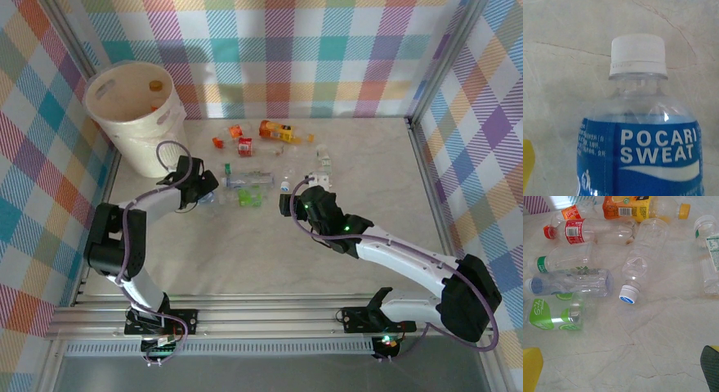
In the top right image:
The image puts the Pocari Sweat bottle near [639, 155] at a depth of 8 cm.
